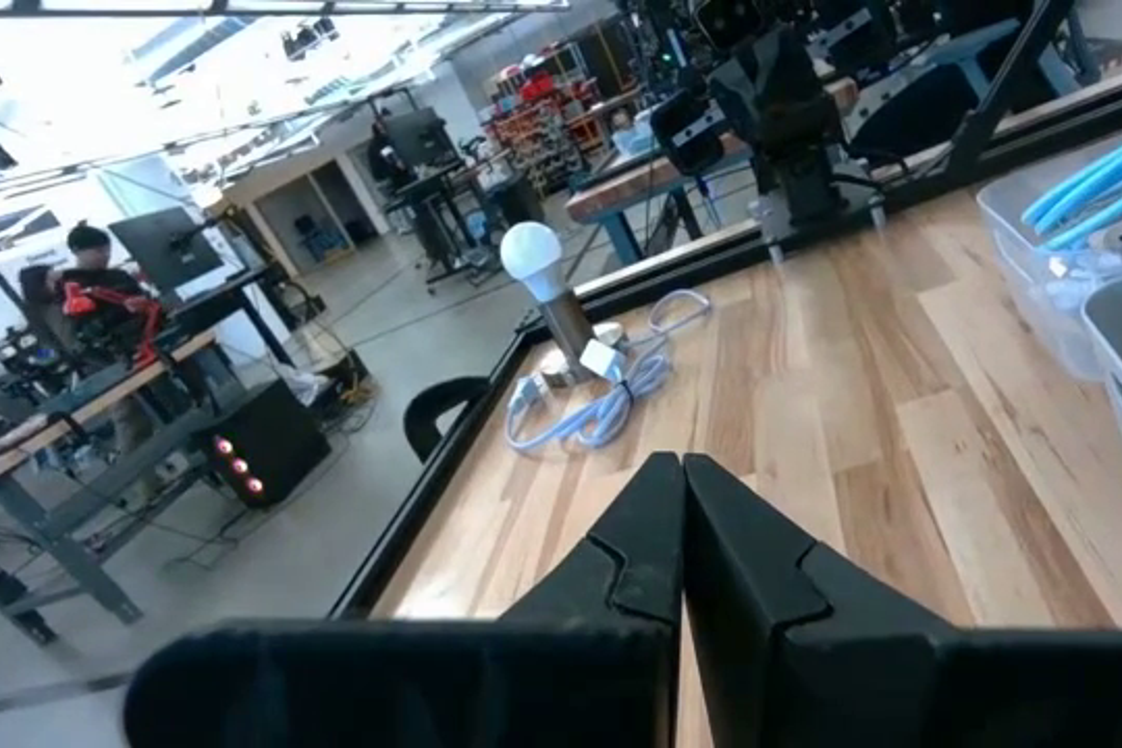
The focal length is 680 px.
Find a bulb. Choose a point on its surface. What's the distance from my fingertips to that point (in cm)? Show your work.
Where the fingertips would meet: at (686, 498), depth: about 11.0 cm
Bulb: at (528, 248), depth: about 64.8 cm
Forward = object depth - fingertip depth = 64.8 - 11.0 = 53.8 cm
Right of the fingertips: about -10.2 cm
Down from the fingertips: about -14.6 cm
Total distance = sqrt(forward^2 + right^2 + down^2) = sqrt(53.8^2 + (-10.2)^2 + (-14.6)^2) = 56.7 cm
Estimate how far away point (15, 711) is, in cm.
263.6
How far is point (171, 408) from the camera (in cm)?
350.2
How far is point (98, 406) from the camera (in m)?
3.051
